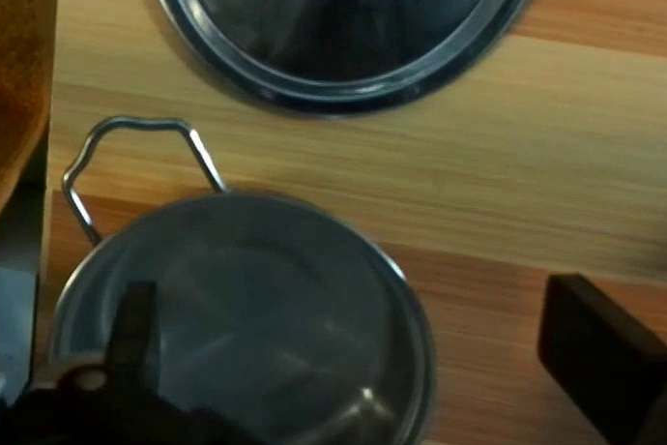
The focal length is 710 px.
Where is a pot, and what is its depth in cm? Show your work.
Pixel: (292, 322)
Opposite edges: (80, 225), (433, 369)
Size in pixels = √((433 - 80)² + (369 - 225)²) = 381 px
Physical size ≈ 10.6 cm
Depth = focal length × physical size / size in pixels = 710 × 10.6 / 381 = 19.8 cm
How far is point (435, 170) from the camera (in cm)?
18.7
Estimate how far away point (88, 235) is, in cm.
20.1
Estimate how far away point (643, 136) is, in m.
0.179
